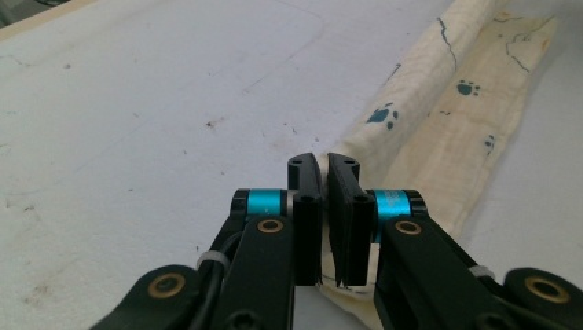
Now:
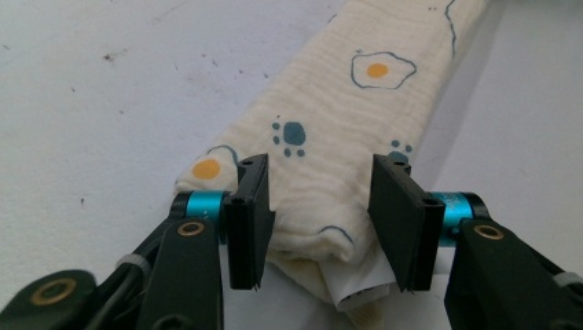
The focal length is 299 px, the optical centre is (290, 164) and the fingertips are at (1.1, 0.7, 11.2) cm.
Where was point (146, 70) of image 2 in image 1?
[240, 137]
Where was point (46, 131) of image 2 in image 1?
[167, 187]
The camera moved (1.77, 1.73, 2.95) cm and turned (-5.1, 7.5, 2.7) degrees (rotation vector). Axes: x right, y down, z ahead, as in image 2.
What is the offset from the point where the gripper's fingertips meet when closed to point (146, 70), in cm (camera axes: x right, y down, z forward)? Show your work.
In image 1: (240, 137)
Lens distortion: small
Without the rotation = (240, 137) rotated by (5.1, -7.5, -2.7) degrees = (196, 112)
Parallax in x = 196 - 146 = 50 px
Pixels from centre = 196 - 290 = -94 px
Depth = (focal length × move right - pixels from centre × move ahead) / parallax = (299 × 1.77 - (-94) × 2.95) / 50 = (529.23 - (-277.3)) / 50 = 806.53 / 50 = 16.1 cm
Right of the camera = (x - centre x) × depth / focal length = (146 - 290) × 16.1 / 299 = -7.8 cm
Down from the camera = (y - centre y) × depth / focal length = (70 - 164) × 16.1 / 299 = -5.1 cm
From the fingertips = (right, down, depth) - fingertips = (-7.8, -5.1, 16.1) - (1.1, 0.7, 11.2) = (-8.9, -5.8, 4.9) cm
If I closed now, would that point be between the fingertips? no
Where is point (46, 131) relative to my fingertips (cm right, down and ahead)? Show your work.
In image 1: (167, 187)
Lens distortion: small
Without the rotation = (167, 187) rotated by (5.1, -7.5, -2.7) degrees = (120, 168)
Parallax in x = 120 - 46 = 74 px
Pixels from centre = 120 - 290 = -170 px
Depth = (focal length × move right - pixels from centre × move ahead) / parallax = (299 × 1.77 - (-170) × 2.95) / 74 = (529.23 - (-501.5)) / 74 = 1030.73 / 74 = 13.9 cm
Right of the camera ≈ -11.5 cm
Down from the camera ≈ -1.5 cm
From the fingertips = (right, down, depth) - fingertips = (-11.5, -1.5, 13.9) - (1.1, 0.7, 11.2) = (-12.6, -2.2, 2.7) cm
If I closed now, would that point be between the fingertips? no
